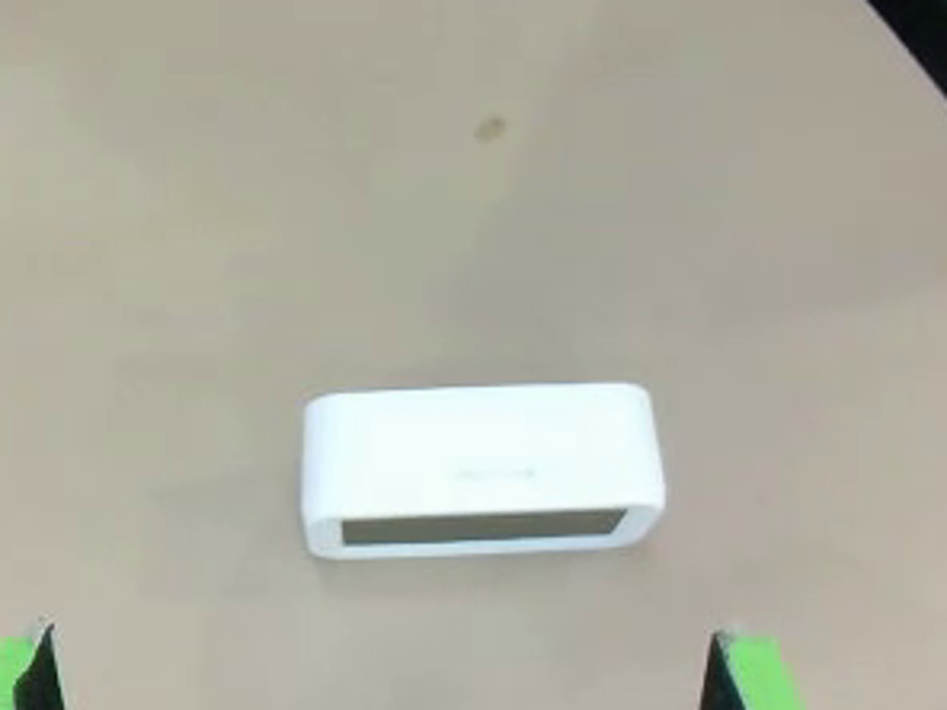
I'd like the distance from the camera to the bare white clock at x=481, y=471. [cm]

Approx. 41.3 centimetres

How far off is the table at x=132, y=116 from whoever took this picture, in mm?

Approx. 574 millimetres

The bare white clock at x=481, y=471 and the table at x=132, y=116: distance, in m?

Approx. 0.273 metres

